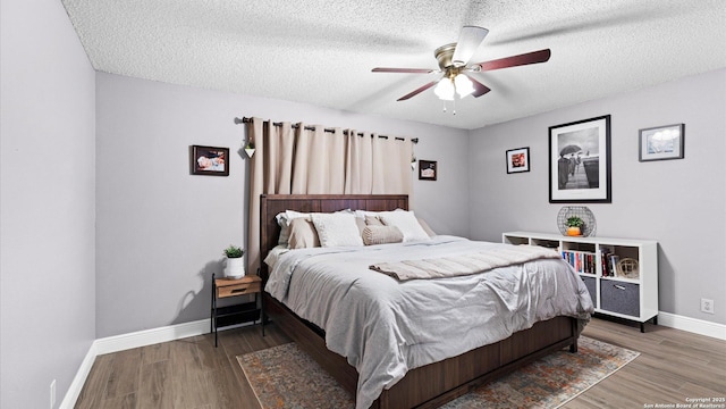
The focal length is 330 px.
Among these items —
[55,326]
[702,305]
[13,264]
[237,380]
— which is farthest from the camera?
[702,305]

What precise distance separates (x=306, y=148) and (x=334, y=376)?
2.46m

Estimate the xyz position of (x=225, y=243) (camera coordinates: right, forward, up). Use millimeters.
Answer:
(-1405, 3361, -399)

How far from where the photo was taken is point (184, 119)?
10.5 feet

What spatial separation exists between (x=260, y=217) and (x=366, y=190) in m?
1.39

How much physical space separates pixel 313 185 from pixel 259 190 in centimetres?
63

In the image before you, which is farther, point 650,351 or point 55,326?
point 650,351

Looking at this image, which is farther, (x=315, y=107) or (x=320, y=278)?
(x=315, y=107)

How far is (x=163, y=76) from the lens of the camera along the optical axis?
2986 mm

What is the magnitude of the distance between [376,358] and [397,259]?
1018mm

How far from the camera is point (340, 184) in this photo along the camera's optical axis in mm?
4023

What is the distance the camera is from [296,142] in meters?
3.73

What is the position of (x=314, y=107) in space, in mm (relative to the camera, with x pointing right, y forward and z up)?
(-570, 3896, 1146)

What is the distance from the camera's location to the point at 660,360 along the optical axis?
8.45 ft

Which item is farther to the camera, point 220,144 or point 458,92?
point 220,144

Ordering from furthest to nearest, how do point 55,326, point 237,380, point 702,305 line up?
point 702,305 > point 237,380 > point 55,326

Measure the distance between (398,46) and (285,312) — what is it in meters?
2.34

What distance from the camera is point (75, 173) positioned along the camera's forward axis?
7.24 feet

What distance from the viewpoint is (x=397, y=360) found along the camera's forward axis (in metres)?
1.63

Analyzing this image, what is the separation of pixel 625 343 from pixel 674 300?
914 millimetres

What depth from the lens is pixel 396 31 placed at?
7.46 ft

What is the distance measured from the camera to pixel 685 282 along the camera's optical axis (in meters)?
3.20

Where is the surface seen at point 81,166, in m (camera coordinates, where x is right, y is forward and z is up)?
(-2.01, 2.35, 0.27)
